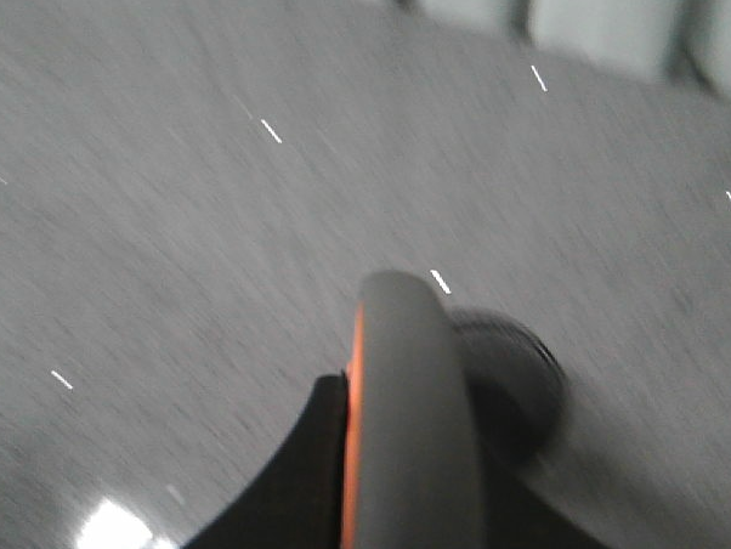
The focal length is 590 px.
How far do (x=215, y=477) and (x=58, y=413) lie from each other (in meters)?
0.125

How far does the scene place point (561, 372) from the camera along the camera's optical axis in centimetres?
38.9

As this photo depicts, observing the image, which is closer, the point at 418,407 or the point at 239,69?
the point at 418,407

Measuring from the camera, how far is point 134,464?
1.295 ft

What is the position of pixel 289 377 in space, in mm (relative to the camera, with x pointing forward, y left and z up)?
(412, 52, -70)

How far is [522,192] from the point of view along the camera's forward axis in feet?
1.538

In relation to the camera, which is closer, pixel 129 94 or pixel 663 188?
pixel 663 188

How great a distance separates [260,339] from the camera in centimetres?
43.0

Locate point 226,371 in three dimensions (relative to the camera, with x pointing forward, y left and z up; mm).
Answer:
(421, 97, -67)

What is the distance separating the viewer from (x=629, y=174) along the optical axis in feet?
1.530

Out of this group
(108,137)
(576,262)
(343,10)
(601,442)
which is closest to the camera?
(601,442)

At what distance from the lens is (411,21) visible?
0.594 metres

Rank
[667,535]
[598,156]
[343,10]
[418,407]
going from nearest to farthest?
[418,407] < [667,535] < [598,156] < [343,10]

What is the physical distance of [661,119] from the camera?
1.610 feet

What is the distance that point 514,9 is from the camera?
54.3 cm

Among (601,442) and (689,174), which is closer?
(601,442)

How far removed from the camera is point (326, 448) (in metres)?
0.086

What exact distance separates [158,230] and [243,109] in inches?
5.61

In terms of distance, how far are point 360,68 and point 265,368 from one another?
30.7cm

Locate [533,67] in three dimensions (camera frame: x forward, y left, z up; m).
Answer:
(0.540, -0.154, 0.190)

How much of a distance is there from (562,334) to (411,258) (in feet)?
0.400

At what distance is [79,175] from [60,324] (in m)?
0.148

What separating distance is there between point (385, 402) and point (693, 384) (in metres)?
0.371
